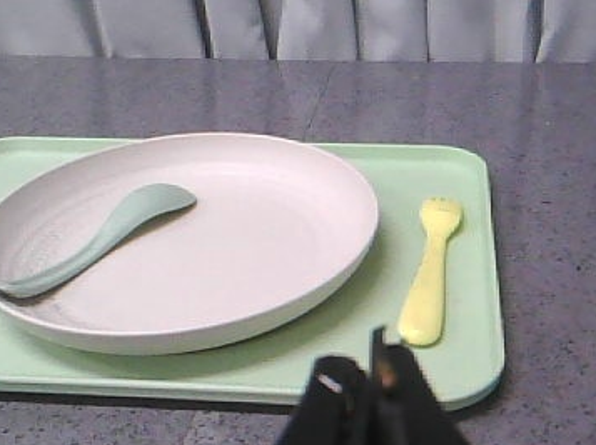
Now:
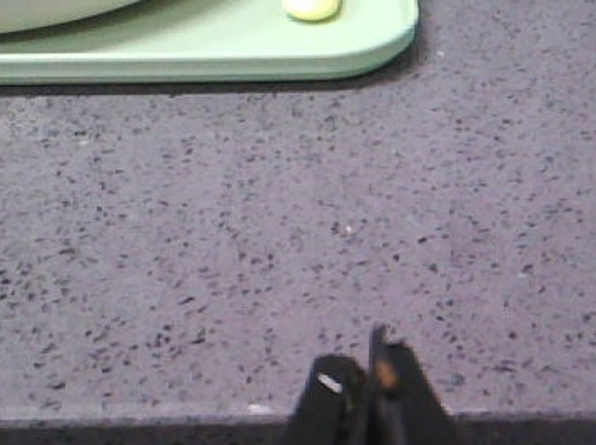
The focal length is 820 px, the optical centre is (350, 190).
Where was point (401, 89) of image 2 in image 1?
[490, 425]
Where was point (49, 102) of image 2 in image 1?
[221, 418]
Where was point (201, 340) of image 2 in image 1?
out of view
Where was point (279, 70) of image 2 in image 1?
hidden
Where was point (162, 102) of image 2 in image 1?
hidden
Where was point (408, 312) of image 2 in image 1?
out of view
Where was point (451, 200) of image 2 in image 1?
out of view
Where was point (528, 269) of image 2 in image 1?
out of view
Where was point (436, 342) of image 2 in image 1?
out of view
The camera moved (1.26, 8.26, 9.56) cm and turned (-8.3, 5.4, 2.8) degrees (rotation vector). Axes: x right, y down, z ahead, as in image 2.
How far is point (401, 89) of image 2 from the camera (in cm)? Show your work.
In image 1: (490, 425)
Lens distortion: small
Without the rotation = (490, 425) rotated by (8.3, -5.4, -2.8) degrees = (416, 294)
Disparity in y = 294 - 89 = 205 px
Pixels from centre = 294 - 190 = 104 px
Depth = (focal length * move down - pixels from centre * move ahead) / disparity = (820 * 8.26 - 104 * 9.56) / 205 = (6773.2 - 994.24) / 205 = 5778.96 / 205 = 28.2 cm
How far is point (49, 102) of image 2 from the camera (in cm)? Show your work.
In image 1: (221, 418)
Lens distortion: small
Without the rotation = (221, 418) rotated by (8.3, -5.4, -2.8) degrees = (154, 305)
Disparity in y = 305 - 102 = 203 px
Pixels from centre = 305 - 190 = 115 px
Depth = (focal length * move down - pixels from centre * move ahead) / disparity = (820 * 8.26 - 115 * 9.56) / 203 = (6773.2 - 1099.4) / 203 = 5673.8 / 203 = 27.9 cm
